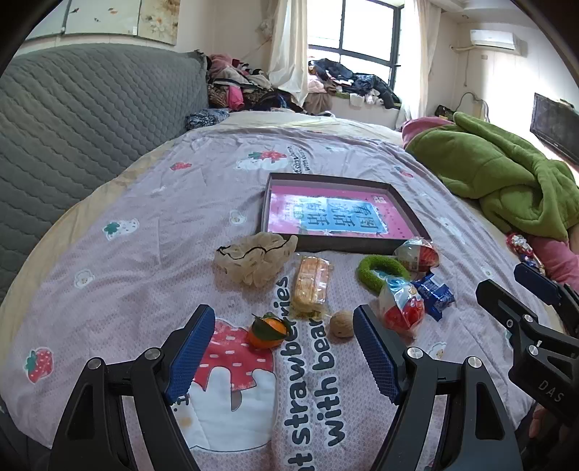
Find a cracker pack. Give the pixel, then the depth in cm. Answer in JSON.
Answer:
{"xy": [311, 286], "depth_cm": 26.0}

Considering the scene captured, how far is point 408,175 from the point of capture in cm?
63.3

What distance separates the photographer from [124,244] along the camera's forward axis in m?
0.314

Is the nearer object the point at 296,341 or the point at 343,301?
the point at 296,341

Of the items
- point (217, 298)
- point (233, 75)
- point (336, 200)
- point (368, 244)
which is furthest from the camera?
point (233, 75)

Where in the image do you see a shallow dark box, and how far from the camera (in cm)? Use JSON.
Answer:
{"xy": [402, 205], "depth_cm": 44.7}

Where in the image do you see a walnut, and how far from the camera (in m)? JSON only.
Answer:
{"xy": [341, 323], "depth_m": 0.217}

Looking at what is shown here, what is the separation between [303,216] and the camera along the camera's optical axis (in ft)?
1.364

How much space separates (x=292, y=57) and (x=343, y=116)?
1.033 m

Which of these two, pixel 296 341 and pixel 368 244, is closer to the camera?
pixel 296 341

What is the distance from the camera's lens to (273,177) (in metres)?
0.498

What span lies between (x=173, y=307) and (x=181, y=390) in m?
0.199

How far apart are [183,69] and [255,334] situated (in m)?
1.566

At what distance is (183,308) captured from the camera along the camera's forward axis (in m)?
0.241

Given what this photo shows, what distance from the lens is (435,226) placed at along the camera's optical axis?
0.428 m

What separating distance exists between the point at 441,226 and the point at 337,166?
34.9cm

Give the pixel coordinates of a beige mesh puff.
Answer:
(253,257)

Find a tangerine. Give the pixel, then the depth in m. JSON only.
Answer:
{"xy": [266, 332], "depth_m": 0.205}

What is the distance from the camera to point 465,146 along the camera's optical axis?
0.545 m

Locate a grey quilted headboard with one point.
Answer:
(72,127)

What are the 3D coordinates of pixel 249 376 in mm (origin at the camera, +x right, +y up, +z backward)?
(-36, -124, -190)

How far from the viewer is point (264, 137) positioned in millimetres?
799

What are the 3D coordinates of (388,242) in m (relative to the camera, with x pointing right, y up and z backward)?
(0.167, 0.009, -0.337)
